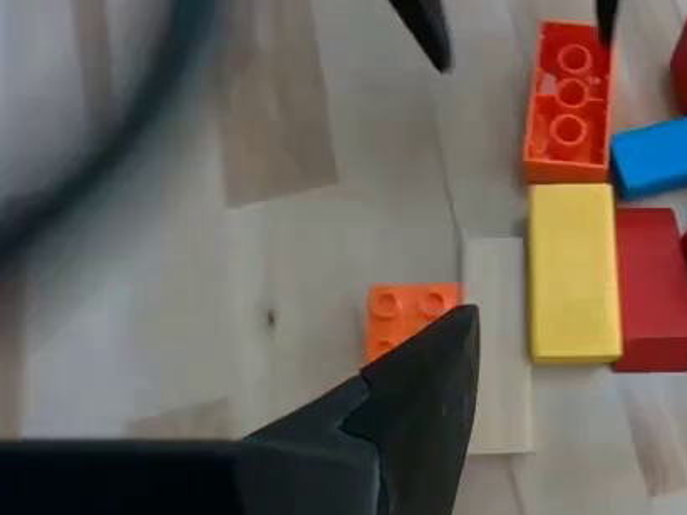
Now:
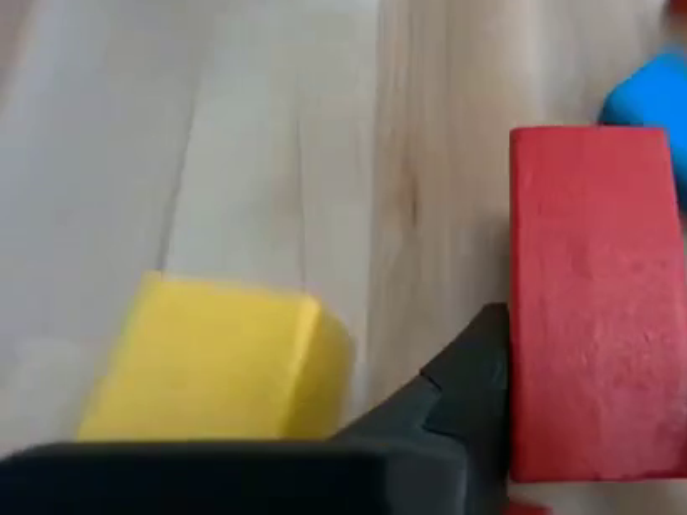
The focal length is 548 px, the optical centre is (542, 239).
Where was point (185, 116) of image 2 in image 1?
[429, 115]
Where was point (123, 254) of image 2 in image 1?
[428, 195]
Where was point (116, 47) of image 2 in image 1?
[375, 82]
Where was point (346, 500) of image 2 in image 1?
on the gripper
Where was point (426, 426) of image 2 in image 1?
on the gripper
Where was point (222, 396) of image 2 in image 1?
[541, 235]
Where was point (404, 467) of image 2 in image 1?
on the gripper
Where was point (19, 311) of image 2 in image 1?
[390, 231]
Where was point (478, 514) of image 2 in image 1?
on the gripper
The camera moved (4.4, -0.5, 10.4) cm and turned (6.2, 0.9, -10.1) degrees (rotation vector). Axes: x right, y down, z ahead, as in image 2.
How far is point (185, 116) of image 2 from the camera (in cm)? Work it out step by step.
Match in image 1: (429, 115)
Lens distortion: small
Without the rotation = (429, 115) rotated by (-6.2, -0.9, 10.1) degrees = (440, 157)
Parallax in x = 440 - 185 = 255 px
Pixels from centre = 440 - 542 = -102 px
Depth = (focal length × move right - pixels from centre × move ahead) / parallax = (548 × 4.4 - (-102) × 10.4) / 255 = (2411.2 - (-1060.8)) / 255 = 3472 / 255 = 13.6 cm
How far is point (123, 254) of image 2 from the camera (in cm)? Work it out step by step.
Match in image 1: (428, 195)
Lens distortion: too large to triangulate
Depth by eye ≈ 11.8 cm
